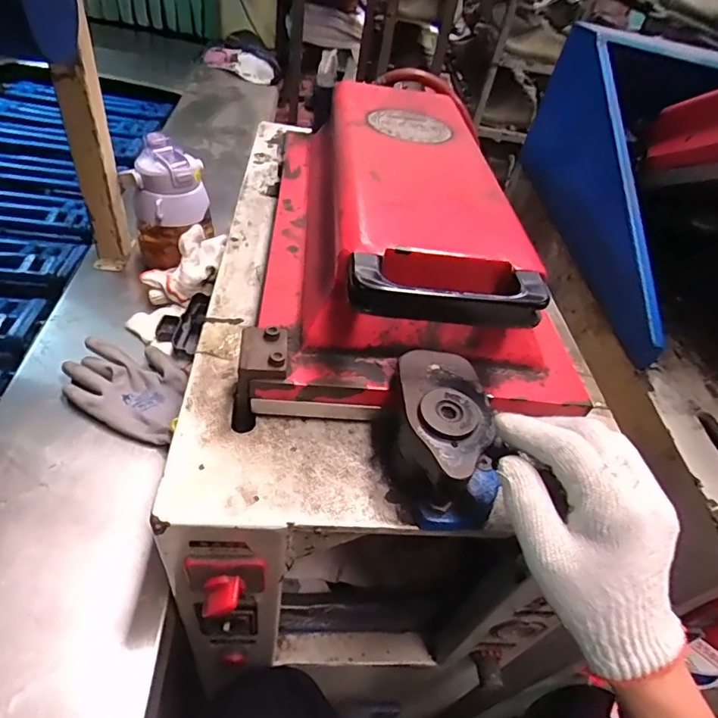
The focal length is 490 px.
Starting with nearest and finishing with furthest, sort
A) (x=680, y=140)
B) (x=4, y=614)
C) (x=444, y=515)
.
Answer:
1. (x=444, y=515)
2. (x=4, y=614)
3. (x=680, y=140)

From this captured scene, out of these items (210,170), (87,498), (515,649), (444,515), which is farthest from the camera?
(210,170)

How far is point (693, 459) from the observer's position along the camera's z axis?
1.461 ft

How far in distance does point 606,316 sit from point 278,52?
1468 millimetres

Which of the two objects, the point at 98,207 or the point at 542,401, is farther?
the point at 98,207

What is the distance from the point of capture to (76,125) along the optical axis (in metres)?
0.606

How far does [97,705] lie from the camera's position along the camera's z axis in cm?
38.3

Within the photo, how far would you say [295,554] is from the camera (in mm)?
391

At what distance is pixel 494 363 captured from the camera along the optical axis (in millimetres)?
423

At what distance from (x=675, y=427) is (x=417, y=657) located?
43.8 centimetres

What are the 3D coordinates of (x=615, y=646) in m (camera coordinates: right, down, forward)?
(0.144, 0.161, 0.274)

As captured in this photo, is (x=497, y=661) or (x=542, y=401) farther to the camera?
(x=497, y=661)

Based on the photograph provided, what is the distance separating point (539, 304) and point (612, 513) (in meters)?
0.152

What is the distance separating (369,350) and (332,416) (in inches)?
2.59

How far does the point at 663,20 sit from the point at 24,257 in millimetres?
1426

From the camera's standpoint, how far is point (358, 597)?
612mm

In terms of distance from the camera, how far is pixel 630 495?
278mm

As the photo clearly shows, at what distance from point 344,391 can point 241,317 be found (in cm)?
15.7

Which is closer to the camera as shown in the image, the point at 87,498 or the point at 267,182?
the point at 87,498

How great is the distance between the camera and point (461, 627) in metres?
0.636

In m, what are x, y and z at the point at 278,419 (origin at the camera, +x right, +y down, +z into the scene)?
(-0.067, 0.051, 0.406)

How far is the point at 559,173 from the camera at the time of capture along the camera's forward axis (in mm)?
729

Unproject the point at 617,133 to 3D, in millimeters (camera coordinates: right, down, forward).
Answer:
(322, -281, 610)
